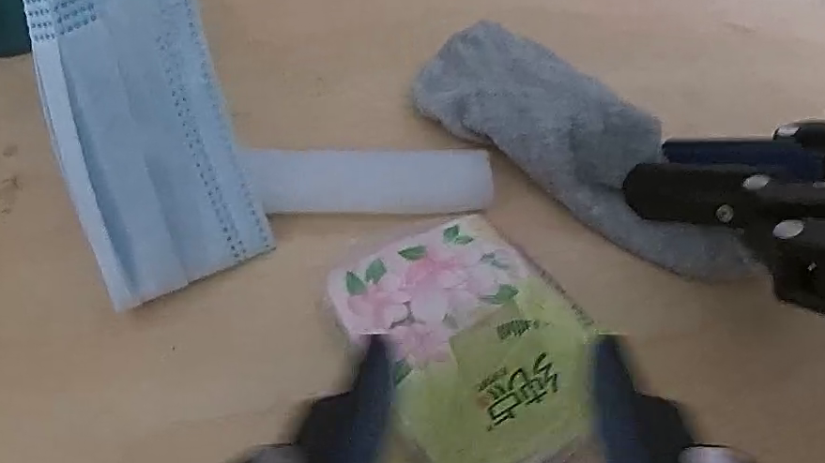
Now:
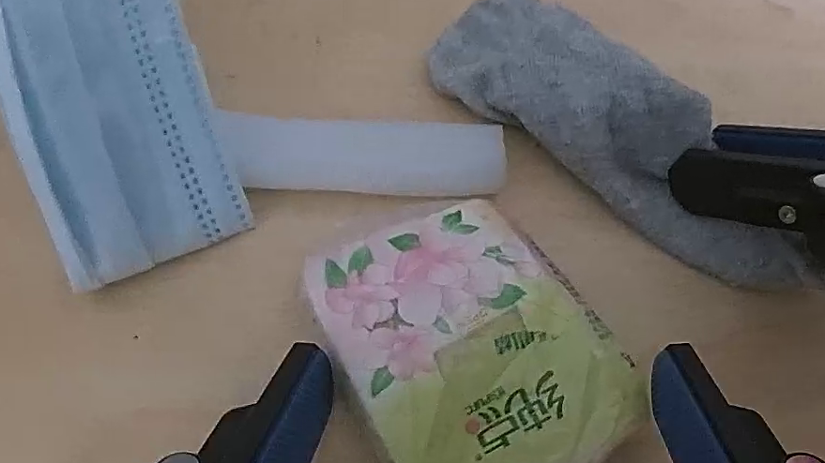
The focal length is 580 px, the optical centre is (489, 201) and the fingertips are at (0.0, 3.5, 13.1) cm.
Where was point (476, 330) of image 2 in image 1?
[479, 322]
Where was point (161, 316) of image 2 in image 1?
[194, 330]
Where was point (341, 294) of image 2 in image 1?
[361, 300]
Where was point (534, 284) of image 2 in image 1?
[525, 284]
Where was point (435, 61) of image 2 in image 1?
[419, 89]
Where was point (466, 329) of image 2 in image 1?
[471, 322]
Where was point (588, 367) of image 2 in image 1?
[576, 349]
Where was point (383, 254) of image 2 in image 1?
[394, 265]
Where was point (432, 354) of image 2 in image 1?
[443, 345]
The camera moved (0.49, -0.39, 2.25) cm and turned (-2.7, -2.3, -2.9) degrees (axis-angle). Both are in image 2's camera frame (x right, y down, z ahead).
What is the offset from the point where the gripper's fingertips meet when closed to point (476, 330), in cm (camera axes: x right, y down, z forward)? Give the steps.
Same point in image 1: (479, 322)
Lens distortion: small
With the camera's turn undone = (479, 322) rotated by (2.7, 2.3, 2.9) degrees = (497, 294)
Parallax in y = 294 - 330 = -36 px
Pixels from centre = 294 - 201 = 93 px
Depth = (focal length * move down - pixels from centre * move ahead) / parallax = (580 * (-0.39) - 93 * 2.25) / (-36) = (-226.2 - 209.25) / (-36) = -435.45 / (-36) = 12.1 cm
Right of the camera = (x - centre x) * depth / focal length = (476 - 489) * 12.1 / 580 = -0.3 cm
Down from the camera = (y - centre y) * depth / focal length = (330 - 201) * 12.1 / 580 = 2.7 cm
Offset = (right, down, depth) - fingertips = (-0.3, 2.7, 12.1) - (0.0, 3.5, 13.1) = (-0.3, -0.8, -1.0) cm
Would closing now pinch that exact spot? yes
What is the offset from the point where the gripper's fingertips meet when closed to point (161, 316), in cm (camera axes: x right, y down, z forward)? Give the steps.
Same point in image 1: (194, 330)
Lens distortion: too large to triangulate
Depth by eye ~ 12.3 cm
Right of the camera ~ -8.0 cm
Down from the camera ~ 2.8 cm
Offset = (right, down, depth) - fingertips = (-8.0, 2.8, 12.3) - (0.0, 3.5, 13.1) = (-8.0, -0.7, -0.8) cm
Would closing now pinch that exact spot? no
